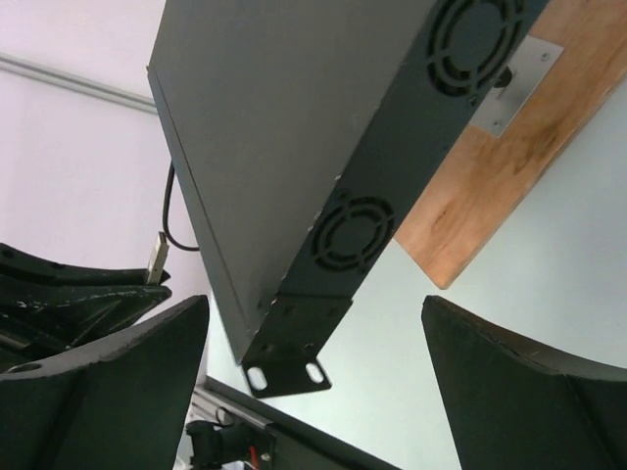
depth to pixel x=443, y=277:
17.8 in
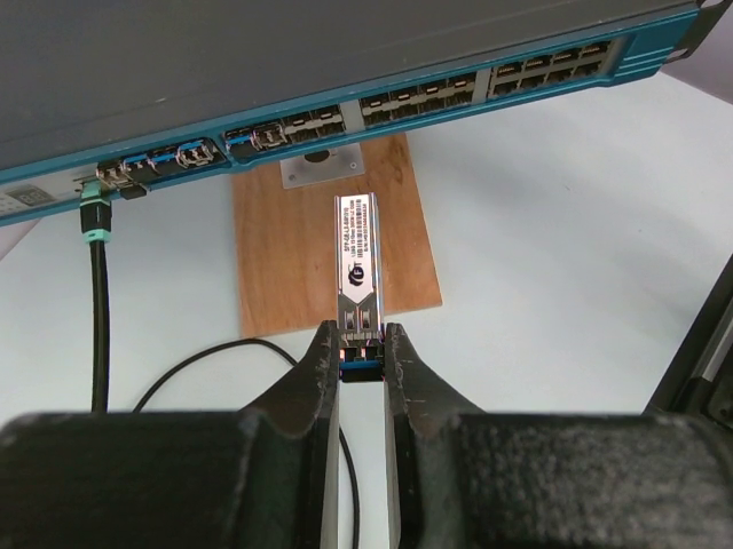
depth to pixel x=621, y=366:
18.2 in
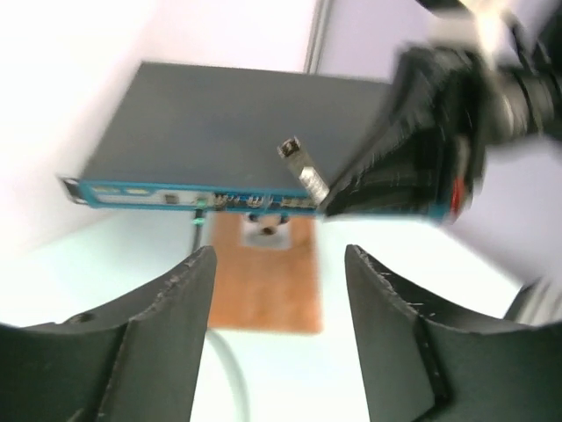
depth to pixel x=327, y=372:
22.6 in
